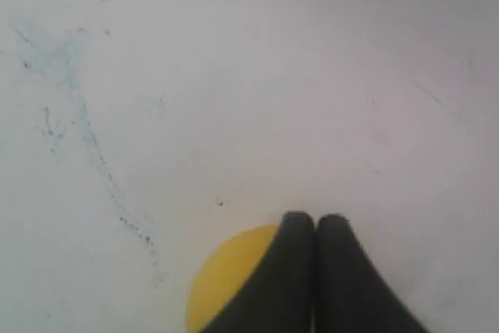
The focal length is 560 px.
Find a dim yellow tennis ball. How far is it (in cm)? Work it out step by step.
Location: (211, 280)
Edges: (186, 318), (263, 226)
Size in pixels = sqrt((263 - 186)**2 + (318 - 226)**2) = 120 px
Real size ~ 4.5 cm
Depth = focal length * real size / size in pixels = 560 * 4.5 / 120 = 21.0 cm
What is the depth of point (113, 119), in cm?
21.7
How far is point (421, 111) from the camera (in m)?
0.233
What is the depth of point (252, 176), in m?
0.224
